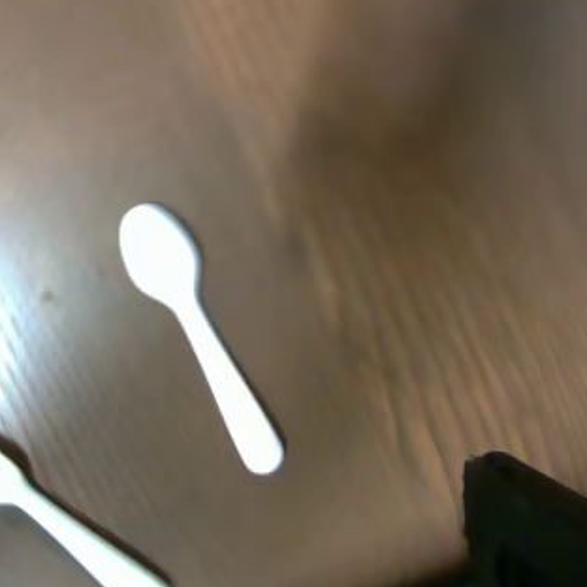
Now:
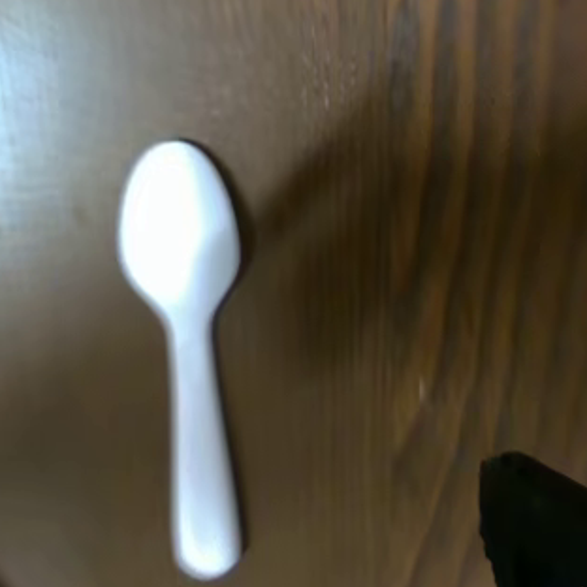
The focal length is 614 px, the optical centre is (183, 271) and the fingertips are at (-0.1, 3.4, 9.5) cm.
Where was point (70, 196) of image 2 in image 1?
[92, 261]
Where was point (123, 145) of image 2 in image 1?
[109, 222]
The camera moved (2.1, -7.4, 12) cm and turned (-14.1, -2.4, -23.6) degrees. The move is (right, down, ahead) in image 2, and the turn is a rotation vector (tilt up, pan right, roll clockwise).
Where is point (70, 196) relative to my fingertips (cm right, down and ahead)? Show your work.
In image 1: (92, 261)
Lens distortion: small
Corrected for the turn = (92, 261) rotated by (14.1, 2.4, 23.6) degrees = (158, 79)
Disparity in y = 79 − 196 = -117 px
Pixels from centre = 79 − 271 = -192 px
Depth = (focal length × move down − pixels from centre × move ahead) / disparity = (614 × (-7.4) − (-192) × 12) / (-117) = (-4543.6 − (-2304)) / (-117) = -2239.6 / (-117) = 19.1 cm
Right of the camera = (x − centre x) × depth / focal length = (70 − 183) × 19.1 / 614 = -3.5 cm
Down from the camera = (y − centre y) × depth / focal length = (196 − 271) × 19.1 / 614 = -2.3 cm
From the fingertips = (right, down, depth) − fingertips = (-3.5, -2.3, 19.1) − (-0.1, 3.4, 9.5) = (-3.4, -5.7, 9.6) cm
Would the fingertips close on that exact spot? no
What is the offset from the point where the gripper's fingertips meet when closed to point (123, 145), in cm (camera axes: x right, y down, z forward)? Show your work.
In image 1: (109, 222)
Lens distortion: small
Corrected for the turn = (109, 222) rotated by (14.1, 2.4, 23.6) degrees = (190, 46)
Disparity in y = 46 − 145 = -99 px
Pixels from centre = 46 − 271 = -225 px
Depth = (focal length × move down − pixels from centre × move ahead) / disparity = (614 × (-7.4) − (-225) × 12) / (-99) = (-4543.6 − (-2700)) / (-99) = -1843.6 / (-99) = 18.6 cm
Right of the camera = (x − centre x) × depth / focal length = (123 − 183) × 18.6 / 614 = -1.8 cm
Down from the camera = (y − centre y) × depth / focal length = (145 − 271) × 18.6 / 614 = -3.8 cm
From the fingertips = (right, down, depth) − fingertips = (-1.8, -3.8, 18.6) − (-0.1, 3.4, 9.5) = (-1.7, -7.2, 9.1) cm
Would the fingertips close on that exact spot? no
